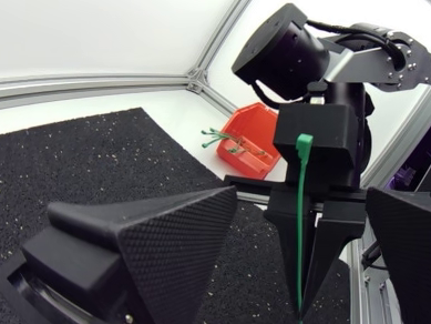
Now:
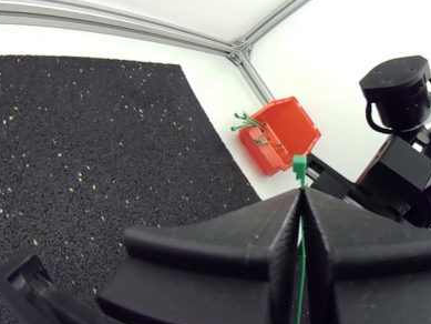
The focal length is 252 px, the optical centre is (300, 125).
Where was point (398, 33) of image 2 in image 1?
[337, 9]
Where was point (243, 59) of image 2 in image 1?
[202, 86]
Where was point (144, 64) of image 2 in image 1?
[107, 115]
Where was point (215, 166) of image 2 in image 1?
[200, 187]
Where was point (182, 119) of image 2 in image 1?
[155, 153]
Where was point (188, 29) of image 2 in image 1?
[140, 73]
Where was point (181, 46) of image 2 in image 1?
[138, 90]
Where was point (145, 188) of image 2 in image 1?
hidden
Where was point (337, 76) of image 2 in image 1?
hidden
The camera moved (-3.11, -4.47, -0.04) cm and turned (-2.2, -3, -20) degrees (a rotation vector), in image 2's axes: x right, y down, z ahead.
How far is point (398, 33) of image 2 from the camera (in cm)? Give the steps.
In image 1: (337, 9)
Lens distortion: too large to triangulate
Depth ≈ 74.8 cm
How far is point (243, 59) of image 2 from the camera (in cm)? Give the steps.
In image 1: (202, 86)
Lens distortion: too large to triangulate
Depth ≈ 84.7 cm
